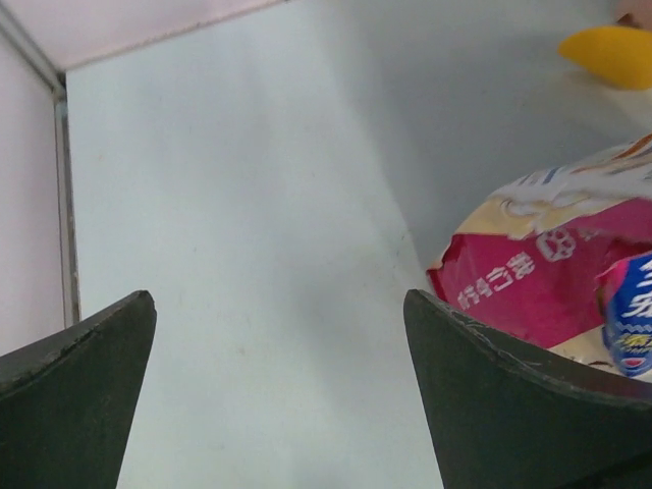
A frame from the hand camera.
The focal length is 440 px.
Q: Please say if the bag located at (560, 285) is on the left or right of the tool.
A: right
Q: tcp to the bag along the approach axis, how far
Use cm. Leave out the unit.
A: 6.7
